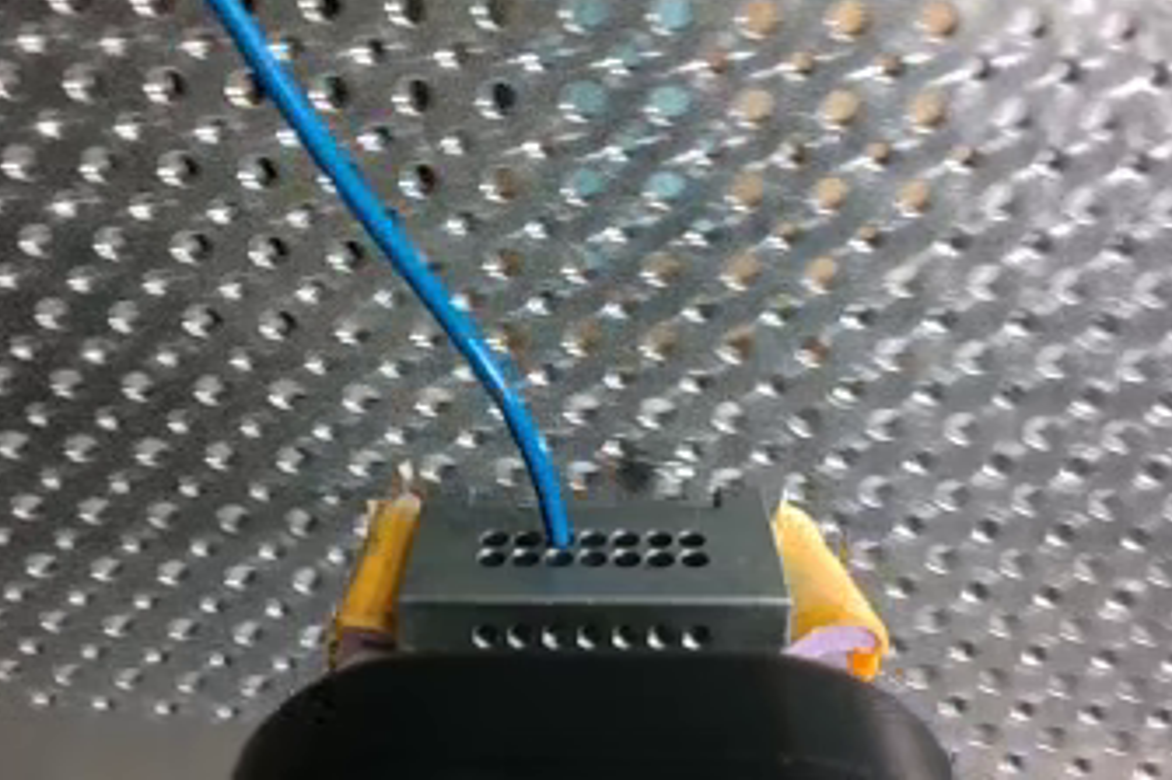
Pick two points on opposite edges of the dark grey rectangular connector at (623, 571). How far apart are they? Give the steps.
True size ≈ 4.1 cm
Edges: (407, 571), (781, 571)
Size in pixels = 781 - 407 = 374 px
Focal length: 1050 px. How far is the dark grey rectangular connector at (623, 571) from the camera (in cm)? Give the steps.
Distance from the camera = focal length * true size / size in pixels = 1050 * 4.1 / 374 = 11.5 cm
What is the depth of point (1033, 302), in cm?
26.5
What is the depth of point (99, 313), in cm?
28.2
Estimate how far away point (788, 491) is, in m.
0.292
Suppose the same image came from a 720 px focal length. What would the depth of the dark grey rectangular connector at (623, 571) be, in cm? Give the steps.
Distance from the camera = focal length * true size / size in pixels = 720 * 4.1 / 374 = 7.9 cm
